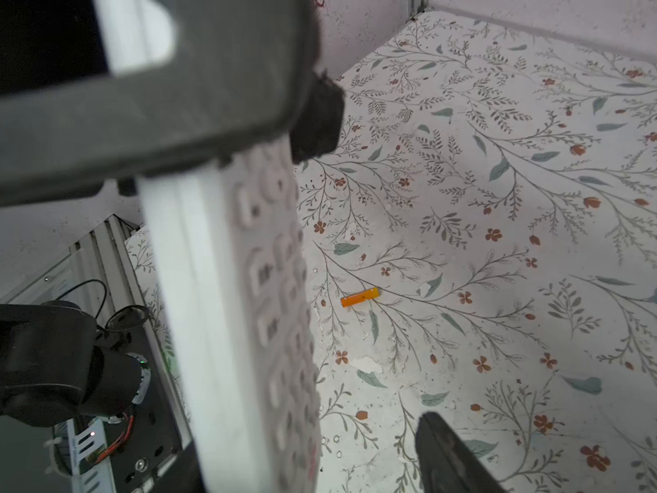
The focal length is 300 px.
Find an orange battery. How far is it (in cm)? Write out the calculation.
Pixel: (370, 293)
Edge pixels: (341, 303), (378, 291)
Size in pixels = √((378 - 341)² + (303 - 291)²) = 39 px
True size ≈ 4.3 cm
Depth = focal length · true size / size in pixels = 300 · 4.3 / 39 = 33.1 cm
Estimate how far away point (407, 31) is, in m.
0.572
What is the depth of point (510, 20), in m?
0.526
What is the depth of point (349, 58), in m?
0.640
